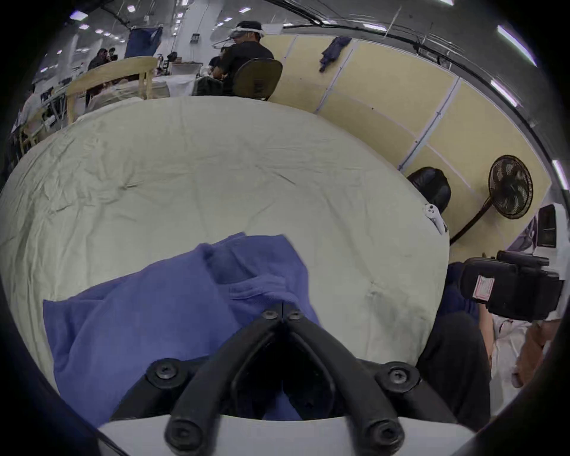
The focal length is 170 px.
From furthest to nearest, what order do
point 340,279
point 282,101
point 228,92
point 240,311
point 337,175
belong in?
1. point 282,101
2. point 228,92
3. point 337,175
4. point 340,279
5. point 240,311

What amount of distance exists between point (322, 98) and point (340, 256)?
175.2 cm

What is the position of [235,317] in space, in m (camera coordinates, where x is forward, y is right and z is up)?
(0.106, -0.035, -0.062)

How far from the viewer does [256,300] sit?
110 millimetres

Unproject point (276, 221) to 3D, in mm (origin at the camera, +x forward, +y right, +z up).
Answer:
(223, -12, 10)

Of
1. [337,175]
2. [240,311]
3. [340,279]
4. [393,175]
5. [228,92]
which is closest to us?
[240,311]

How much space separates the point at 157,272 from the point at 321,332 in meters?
0.12

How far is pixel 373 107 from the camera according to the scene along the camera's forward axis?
1000 mm

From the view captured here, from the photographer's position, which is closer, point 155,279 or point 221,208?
point 155,279

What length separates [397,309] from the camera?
0.638 feet

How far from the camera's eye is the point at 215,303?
10.6cm

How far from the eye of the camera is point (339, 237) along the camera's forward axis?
24.4cm

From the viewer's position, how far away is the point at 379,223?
31.2 centimetres

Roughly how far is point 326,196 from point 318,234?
0.10 m

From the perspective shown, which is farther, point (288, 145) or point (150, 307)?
point (288, 145)

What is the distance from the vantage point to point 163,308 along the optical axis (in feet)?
0.31

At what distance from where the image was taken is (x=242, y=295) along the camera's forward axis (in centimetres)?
11.2

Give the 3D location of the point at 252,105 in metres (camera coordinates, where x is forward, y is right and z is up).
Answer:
(0.639, -0.154, 0.574)

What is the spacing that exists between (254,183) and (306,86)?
189.4 centimetres

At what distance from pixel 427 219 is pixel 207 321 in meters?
0.71

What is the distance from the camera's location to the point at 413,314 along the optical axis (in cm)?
19.8

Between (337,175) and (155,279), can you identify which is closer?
(155,279)

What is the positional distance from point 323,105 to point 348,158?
1.29 m
